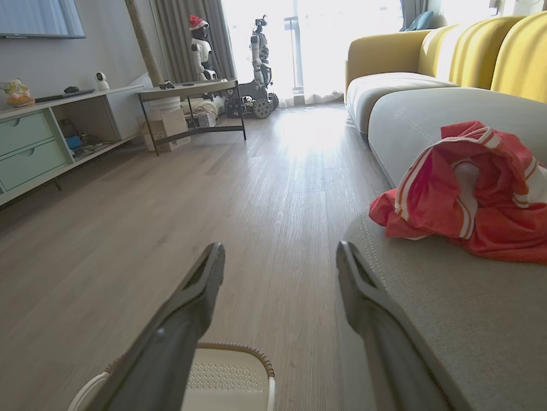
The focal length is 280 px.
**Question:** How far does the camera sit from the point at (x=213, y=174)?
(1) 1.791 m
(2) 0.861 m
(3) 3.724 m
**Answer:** 1

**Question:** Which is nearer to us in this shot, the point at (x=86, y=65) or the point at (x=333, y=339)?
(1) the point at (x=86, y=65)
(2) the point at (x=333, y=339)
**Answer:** 2

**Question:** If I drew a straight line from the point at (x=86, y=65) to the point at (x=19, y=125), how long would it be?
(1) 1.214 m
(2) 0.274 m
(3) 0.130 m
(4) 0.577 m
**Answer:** 1

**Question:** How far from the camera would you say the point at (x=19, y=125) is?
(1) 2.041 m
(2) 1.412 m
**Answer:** 2

